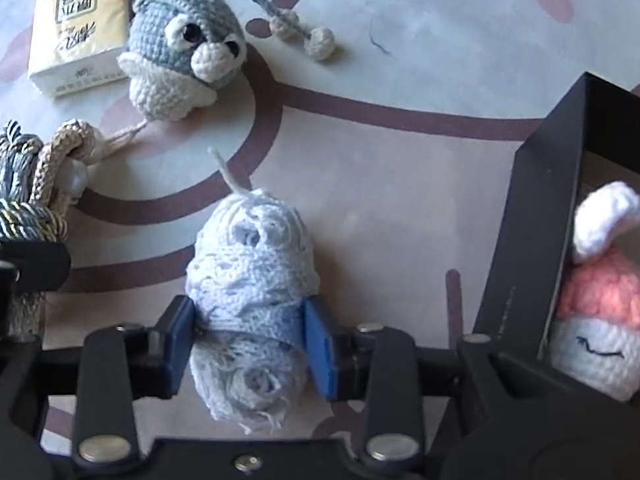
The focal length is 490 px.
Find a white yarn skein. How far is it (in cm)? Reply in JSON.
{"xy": [251, 271], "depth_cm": 14.0}
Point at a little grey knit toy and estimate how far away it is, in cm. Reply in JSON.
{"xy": [185, 51], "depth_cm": 18.8}
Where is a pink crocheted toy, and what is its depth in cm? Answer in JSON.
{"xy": [610, 322], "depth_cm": 11.7}
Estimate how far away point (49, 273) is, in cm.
14.7
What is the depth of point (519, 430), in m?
0.054
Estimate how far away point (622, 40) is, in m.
0.220
